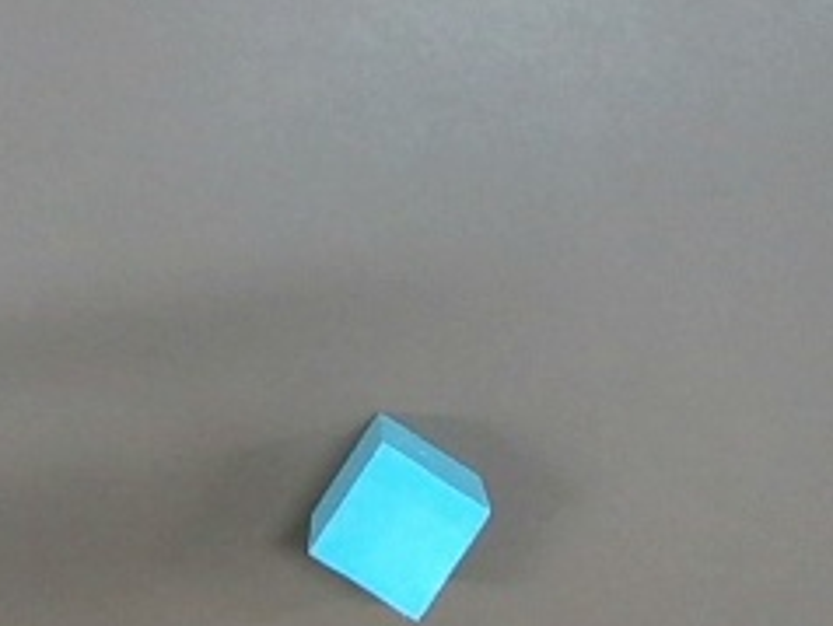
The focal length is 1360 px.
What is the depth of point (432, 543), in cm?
60.1
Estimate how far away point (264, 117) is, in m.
0.64
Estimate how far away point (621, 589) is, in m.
0.66
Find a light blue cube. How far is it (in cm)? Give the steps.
Position in the image: (400, 515)
Opposite edges: (357, 582), (441, 453)
Span in the image = sqrt((441 - 357)^2 + (582 - 453)^2) = 154 px
True span ≈ 6.9 cm
Distance = focal length * true span / span in the image = 1360 * 6.9 / 154 = 60.9 cm
